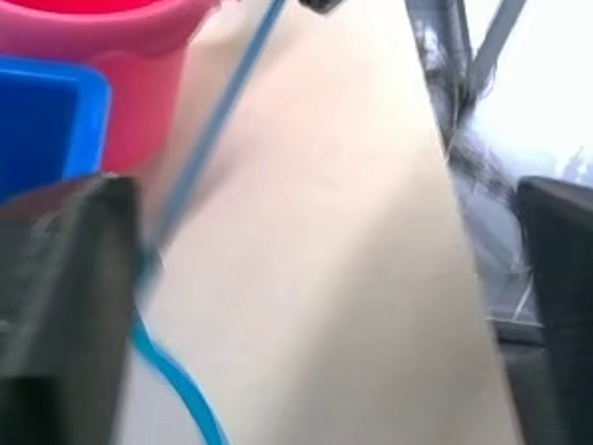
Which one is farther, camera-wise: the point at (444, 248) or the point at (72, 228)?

point at (444, 248)

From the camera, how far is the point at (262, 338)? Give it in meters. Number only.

0.308

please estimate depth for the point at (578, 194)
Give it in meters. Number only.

0.088

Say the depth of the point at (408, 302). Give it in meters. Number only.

0.338

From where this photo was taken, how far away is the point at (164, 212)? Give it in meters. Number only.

0.340

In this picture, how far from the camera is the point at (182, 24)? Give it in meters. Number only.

0.297

